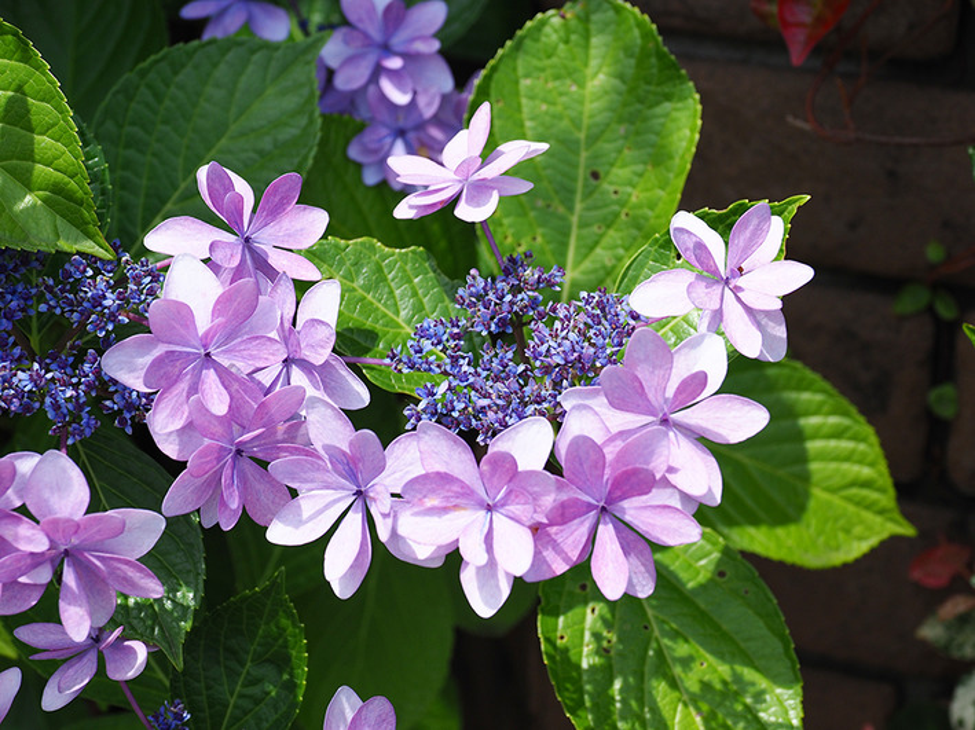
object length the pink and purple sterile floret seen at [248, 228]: 47 millimeters
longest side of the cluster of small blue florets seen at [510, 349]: 66 millimeters
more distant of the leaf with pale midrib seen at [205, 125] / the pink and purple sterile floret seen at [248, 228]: the leaf with pale midrib
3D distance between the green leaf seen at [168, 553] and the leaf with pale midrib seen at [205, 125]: 150 millimeters
